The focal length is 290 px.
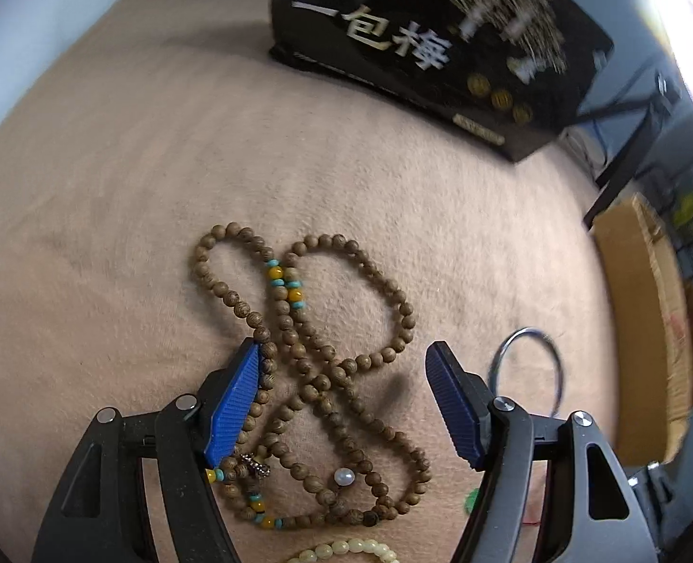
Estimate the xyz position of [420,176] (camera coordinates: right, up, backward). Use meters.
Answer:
(0.045, 0.063, -0.167)

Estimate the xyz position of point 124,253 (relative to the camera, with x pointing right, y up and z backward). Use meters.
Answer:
(-0.101, 0.012, -0.106)

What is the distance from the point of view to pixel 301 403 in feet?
0.360

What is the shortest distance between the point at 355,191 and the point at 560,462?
0.148 metres

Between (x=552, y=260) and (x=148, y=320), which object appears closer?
(x=148, y=320)

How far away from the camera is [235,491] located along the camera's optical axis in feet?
0.296

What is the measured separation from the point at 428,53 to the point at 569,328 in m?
0.218

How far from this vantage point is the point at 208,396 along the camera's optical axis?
0.249 ft

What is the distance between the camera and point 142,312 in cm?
10.2

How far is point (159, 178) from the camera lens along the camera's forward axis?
0.121m

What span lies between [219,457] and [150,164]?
142mm

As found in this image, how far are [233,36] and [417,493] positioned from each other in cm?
33.8

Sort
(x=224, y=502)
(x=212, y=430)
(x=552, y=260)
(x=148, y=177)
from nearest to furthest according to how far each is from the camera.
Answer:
1. (x=212, y=430)
2. (x=224, y=502)
3. (x=148, y=177)
4. (x=552, y=260)

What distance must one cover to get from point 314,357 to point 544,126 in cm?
22.7

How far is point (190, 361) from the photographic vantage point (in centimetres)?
10.3

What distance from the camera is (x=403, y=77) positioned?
0.549 ft

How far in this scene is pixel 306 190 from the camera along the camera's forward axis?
0.464 feet

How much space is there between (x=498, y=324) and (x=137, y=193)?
0.206m

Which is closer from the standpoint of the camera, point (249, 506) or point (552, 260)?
point (249, 506)

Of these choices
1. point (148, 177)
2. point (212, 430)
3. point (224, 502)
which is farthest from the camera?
point (148, 177)

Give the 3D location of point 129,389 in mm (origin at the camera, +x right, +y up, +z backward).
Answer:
(-89, -46, -91)

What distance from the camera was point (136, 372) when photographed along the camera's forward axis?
0.094 m
